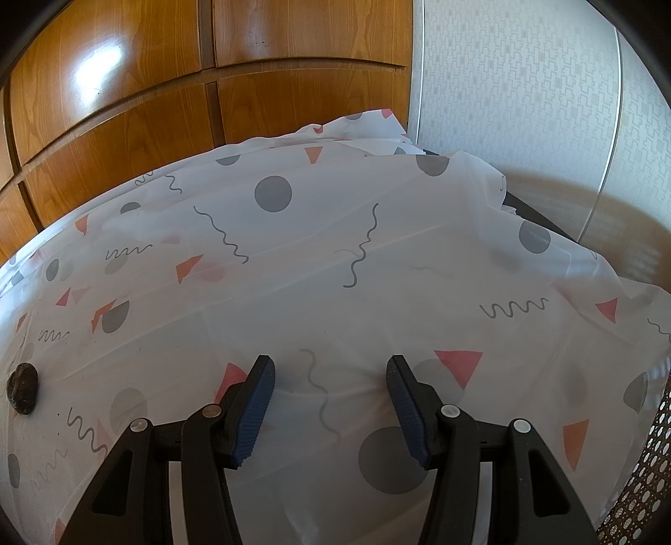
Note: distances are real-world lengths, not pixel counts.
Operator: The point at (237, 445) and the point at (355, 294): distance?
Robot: Approximately 10.9 cm.
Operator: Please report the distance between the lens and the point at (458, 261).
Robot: Approximately 17.4 cm.
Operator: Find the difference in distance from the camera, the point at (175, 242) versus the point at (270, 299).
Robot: Approximately 5.1 cm.
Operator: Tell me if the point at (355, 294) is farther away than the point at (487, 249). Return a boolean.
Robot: False
